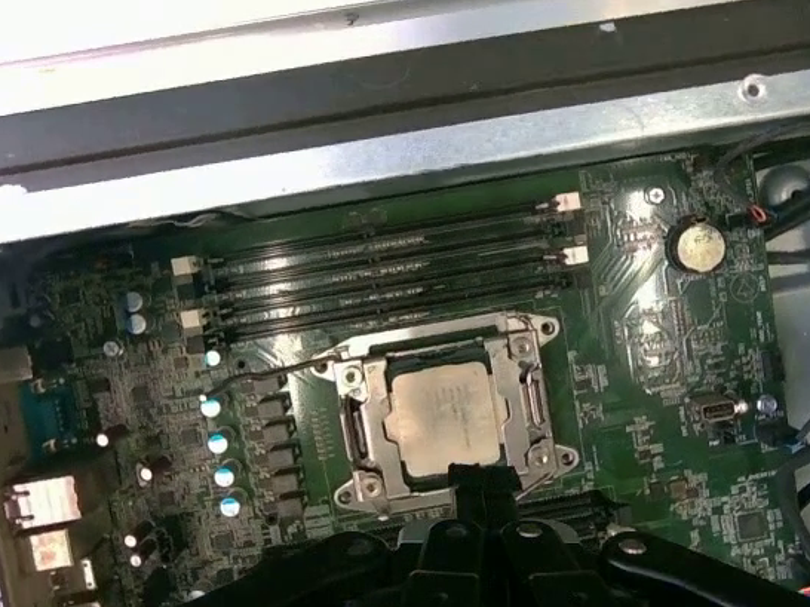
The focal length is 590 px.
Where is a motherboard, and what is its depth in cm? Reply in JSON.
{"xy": [248, 388], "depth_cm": 24.2}
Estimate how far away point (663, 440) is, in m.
0.250
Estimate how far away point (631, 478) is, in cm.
25.0
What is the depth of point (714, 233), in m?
0.240
